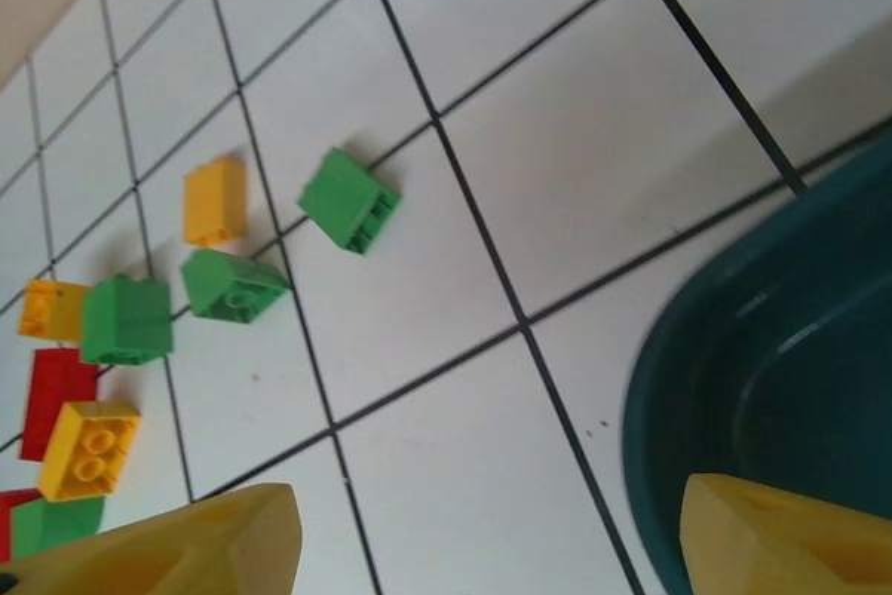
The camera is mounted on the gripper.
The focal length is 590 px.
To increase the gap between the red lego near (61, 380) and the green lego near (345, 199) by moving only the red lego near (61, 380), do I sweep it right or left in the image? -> Left.
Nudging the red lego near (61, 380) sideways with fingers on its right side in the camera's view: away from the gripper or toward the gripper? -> Away from the gripper.
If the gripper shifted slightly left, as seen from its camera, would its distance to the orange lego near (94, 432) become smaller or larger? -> Smaller.
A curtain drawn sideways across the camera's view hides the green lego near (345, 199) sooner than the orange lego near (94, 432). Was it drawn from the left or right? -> Right.
